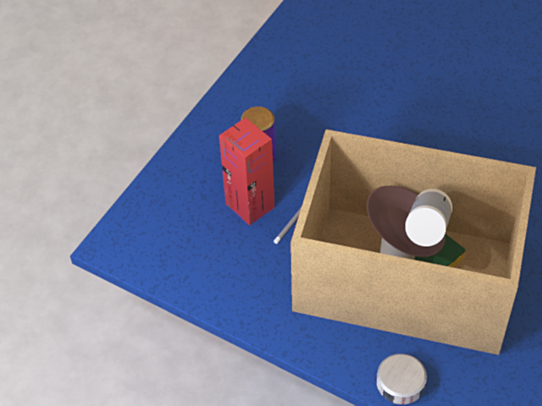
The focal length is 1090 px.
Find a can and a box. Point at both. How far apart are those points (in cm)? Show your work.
Can: pixel (401, 379), depth ≈ 188.5 cm
Box: pixel (247, 171), depth ≈ 200.7 cm
Gap across the image ≈ 45.2 cm
Depth gap = 200.7 − 188.5 = 12.2 cm
Distance = √(gap across the image² + depth gap²) = √(45.2² + 12.2²) = 46.8 cm
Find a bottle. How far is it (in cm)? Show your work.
Pixel: (428, 217)
Edges: (411, 211), (447, 223)
Span in the image = √((447 − 411)² + (223 − 211)²) = 38 px
Physical span ≈ 6.4 cm
Depth = focal length × physical span / span in the image = 1090 × 6.4 / 38 = 183.6 cm
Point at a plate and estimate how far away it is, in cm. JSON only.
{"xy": [392, 219], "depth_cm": 198.6}
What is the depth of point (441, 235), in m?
1.861
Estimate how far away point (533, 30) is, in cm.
244.9
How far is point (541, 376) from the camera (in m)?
1.920
